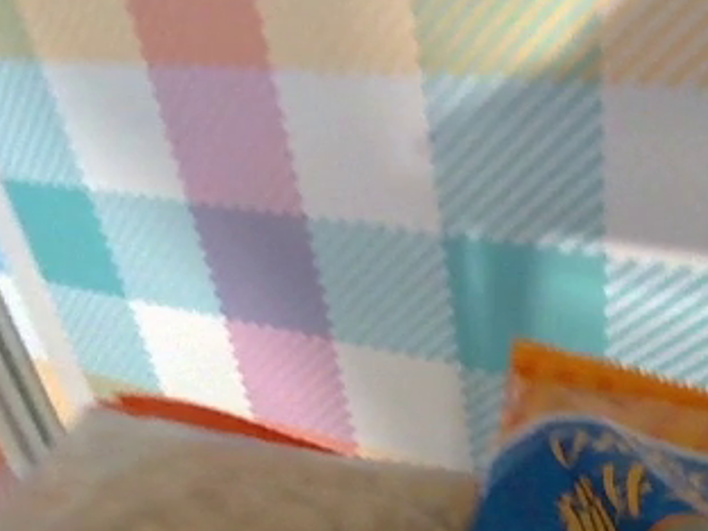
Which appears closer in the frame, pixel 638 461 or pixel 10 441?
pixel 638 461

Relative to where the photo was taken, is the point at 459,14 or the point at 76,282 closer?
the point at 459,14

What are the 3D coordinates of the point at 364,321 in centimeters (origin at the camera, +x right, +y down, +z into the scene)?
(0.7, 3.4, 53.5)

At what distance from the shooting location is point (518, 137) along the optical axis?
16.36 inches

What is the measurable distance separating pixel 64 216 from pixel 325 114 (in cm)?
25.3

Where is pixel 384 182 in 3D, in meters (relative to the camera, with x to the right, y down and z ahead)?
(0.017, -0.043, 0.471)

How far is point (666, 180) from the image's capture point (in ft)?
1.272

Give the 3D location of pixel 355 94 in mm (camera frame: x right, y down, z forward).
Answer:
(1, -85, 451)

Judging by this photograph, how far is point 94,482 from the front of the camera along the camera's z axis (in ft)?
0.834

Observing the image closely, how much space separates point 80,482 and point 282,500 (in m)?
0.062

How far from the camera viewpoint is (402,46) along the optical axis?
0.423 meters

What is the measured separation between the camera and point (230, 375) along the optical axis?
63.5 centimetres

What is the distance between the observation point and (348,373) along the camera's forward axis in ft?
1.866

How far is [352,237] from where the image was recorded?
1.652 ft

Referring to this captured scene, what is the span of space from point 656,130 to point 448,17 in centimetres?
10.5

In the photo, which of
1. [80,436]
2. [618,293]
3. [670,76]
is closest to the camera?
[80,436]

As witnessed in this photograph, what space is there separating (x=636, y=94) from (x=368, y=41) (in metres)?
0.129

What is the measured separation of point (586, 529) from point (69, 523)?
0.135 m

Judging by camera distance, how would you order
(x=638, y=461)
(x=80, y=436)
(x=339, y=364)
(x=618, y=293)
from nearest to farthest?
(x=638, y=461) < (x=80, y=436) < (x=618, y=293) < (x=339, y=364)

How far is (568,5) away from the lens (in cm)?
37.1

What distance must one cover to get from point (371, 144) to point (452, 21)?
84 mm

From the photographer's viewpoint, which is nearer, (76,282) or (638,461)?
(638,461)

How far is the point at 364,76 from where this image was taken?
443 millimetres
